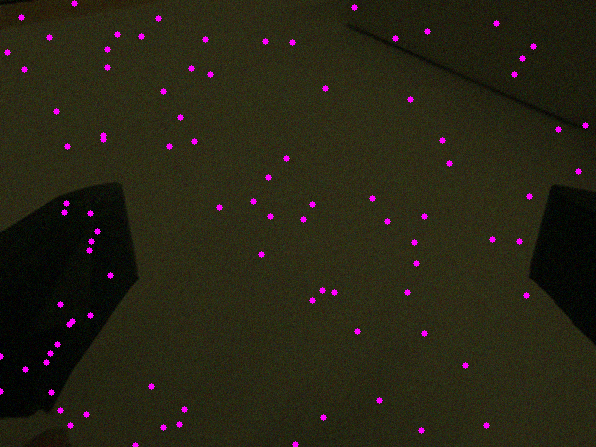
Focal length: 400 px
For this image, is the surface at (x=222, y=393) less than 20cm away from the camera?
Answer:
yes
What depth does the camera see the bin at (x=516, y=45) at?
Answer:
37.7cm
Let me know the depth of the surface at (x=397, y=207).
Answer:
26.3cm
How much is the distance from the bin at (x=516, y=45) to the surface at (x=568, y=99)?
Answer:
7.2cm
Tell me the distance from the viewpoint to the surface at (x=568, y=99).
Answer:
37.3cm
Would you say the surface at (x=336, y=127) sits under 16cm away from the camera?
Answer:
no
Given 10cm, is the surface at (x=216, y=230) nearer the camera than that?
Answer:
no
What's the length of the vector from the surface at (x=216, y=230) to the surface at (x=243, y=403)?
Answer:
9.6cm
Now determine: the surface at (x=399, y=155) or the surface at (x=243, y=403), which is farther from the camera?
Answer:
the surface at (x=399, y=155)
